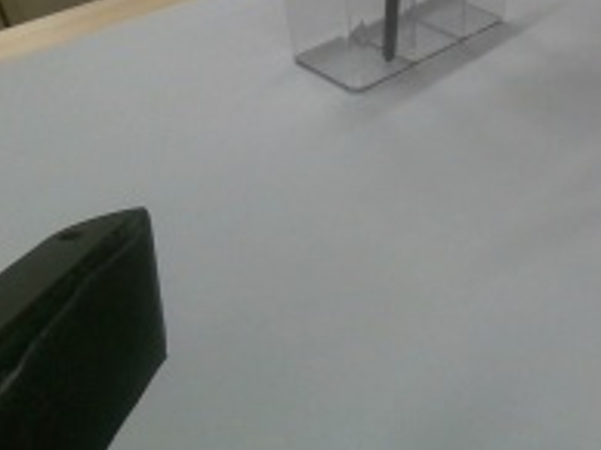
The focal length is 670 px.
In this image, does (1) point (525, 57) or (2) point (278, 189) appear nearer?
(2) point (278, 189)

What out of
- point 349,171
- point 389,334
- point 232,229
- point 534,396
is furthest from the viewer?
point 349,171

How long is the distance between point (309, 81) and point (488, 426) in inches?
8.71

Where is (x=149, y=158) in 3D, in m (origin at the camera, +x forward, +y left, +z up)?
(0.325, 0.068, 0.031)

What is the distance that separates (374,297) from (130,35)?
0.265 meters

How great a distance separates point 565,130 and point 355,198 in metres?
0.110

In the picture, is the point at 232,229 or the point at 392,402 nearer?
the point at 392,402

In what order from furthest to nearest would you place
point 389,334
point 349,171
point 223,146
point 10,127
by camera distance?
1. point 10,127
2. point 223,146
3. point 349,171
4. point 389,334

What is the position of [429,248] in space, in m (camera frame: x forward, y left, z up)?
(0.259, -0.051, -0.009)

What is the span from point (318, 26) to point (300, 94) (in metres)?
0.037

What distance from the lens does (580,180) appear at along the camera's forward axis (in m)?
0.277

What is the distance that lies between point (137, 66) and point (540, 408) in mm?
295

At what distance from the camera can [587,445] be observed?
0.624 ft

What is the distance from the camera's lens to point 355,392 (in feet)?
0.706

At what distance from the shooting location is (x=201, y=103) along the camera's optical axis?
0.358m

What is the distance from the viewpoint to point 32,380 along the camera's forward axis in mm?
69

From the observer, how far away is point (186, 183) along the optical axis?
0.308 meters

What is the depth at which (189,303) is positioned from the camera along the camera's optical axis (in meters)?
0.253

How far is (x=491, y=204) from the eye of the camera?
0.273 meters

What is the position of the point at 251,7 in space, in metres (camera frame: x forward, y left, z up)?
(0.442, 0.031, 0.143)

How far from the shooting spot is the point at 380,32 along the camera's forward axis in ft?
1.105

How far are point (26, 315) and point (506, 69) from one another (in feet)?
1.087

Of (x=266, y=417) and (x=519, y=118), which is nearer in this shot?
(x=266, y=417)
